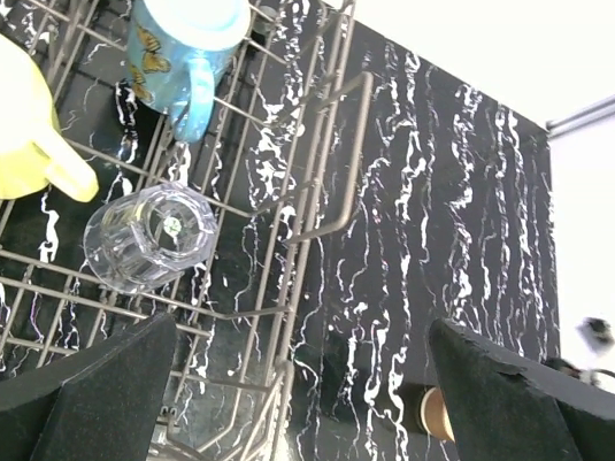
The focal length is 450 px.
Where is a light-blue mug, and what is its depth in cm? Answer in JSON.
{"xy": [185, 32], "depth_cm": 32.6}
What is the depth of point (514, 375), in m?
0.096
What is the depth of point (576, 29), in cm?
67.5
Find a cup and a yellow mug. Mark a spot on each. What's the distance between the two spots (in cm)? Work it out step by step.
Cup: pixel (152, 233), depth ≈ 31.5 cm
Yellow mug: pixel (4, 150), depth ≈ 27.5 cm
Gap across the image ≈ 9.3 cm
Depth gap = 31.5 − 27.5 = 4.0 cm
Total distance = √(gap across the image² + depth gap²) = √(9.3² + 4.0²) = 10.1 cm
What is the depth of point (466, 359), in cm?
12.1
